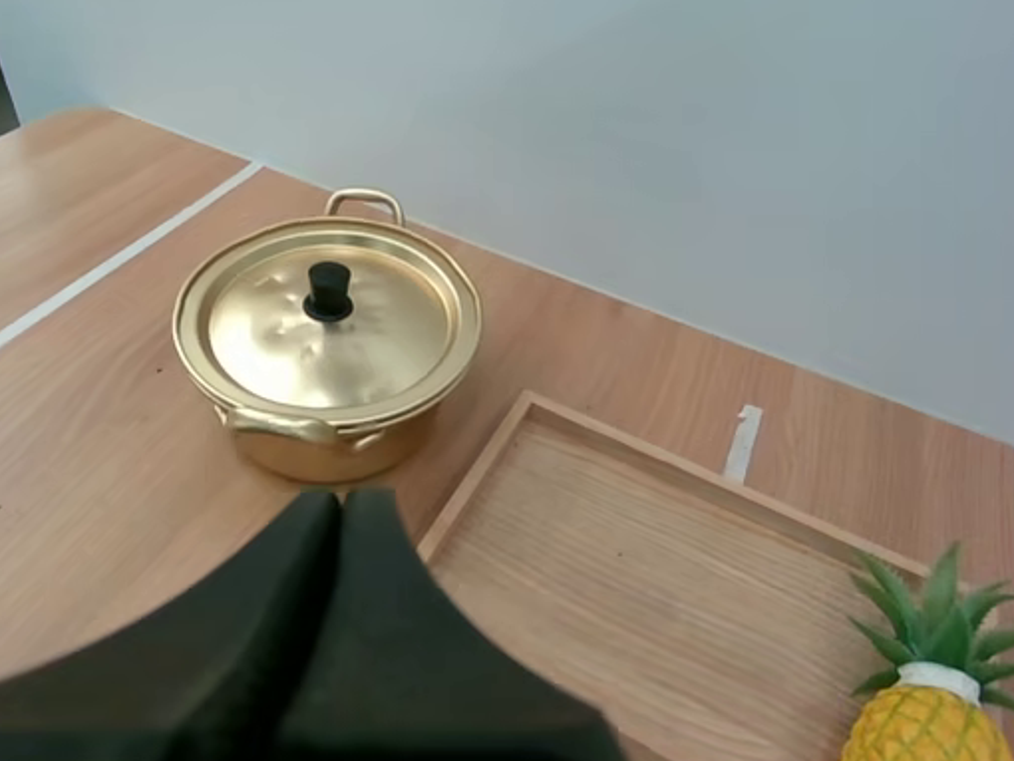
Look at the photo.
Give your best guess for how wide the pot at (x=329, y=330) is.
16.7 cm

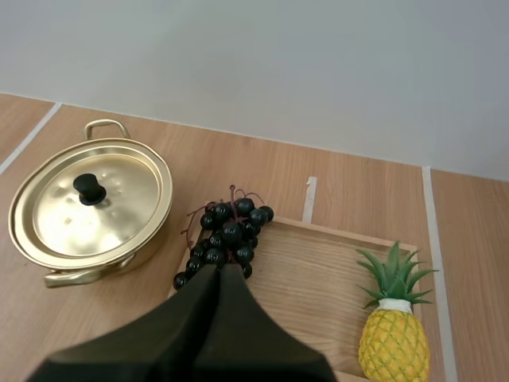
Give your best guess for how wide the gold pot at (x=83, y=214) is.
16.4 cm

